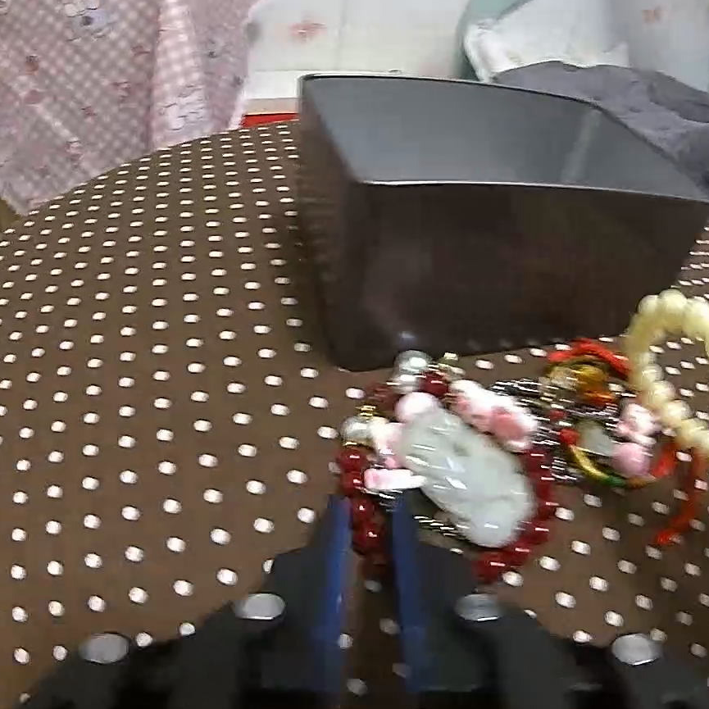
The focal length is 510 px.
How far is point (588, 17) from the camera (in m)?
1.27
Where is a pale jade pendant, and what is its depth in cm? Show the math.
Location: (478, 484)
Edge pixels: (417, 417), (519, 529)
Size in pixels = √((519 − 417)² + (529 − 417)²) = 151 px
Physical size ≈ 4.2 cm
Distance = focal length × physical size ÷ size in pixels = 510 × 4.2 ÷ 151 = 14.2 cm
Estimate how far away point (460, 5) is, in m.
1.24
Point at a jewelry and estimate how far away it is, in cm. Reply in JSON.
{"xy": [669, 313], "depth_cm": 10.7}
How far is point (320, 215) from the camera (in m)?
0.15
